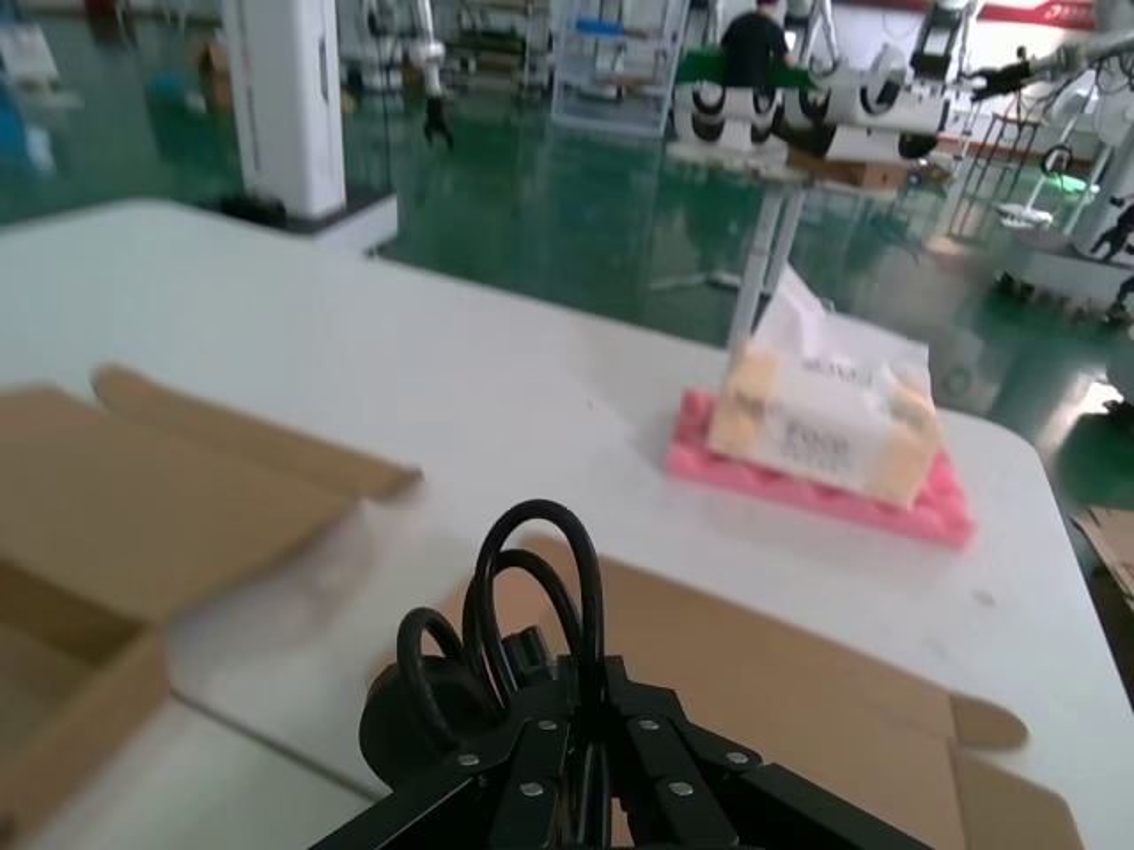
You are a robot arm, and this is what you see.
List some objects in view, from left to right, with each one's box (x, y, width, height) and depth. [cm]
1. open brown cardboard box: [0, 368, 420, 480]; 40.9 cm
2. open brown cardboard box: [190, 39, 42, 74]; 417.8 cm
3. open brown cardboard box: [494, 558, 589, 292]; 34.8 cm
4. pink foam tray: [666, 391, 309, 158]; 50.1 cm
5. open brown cardboard box: [787, 149, 126, 42]; 152.0 cm

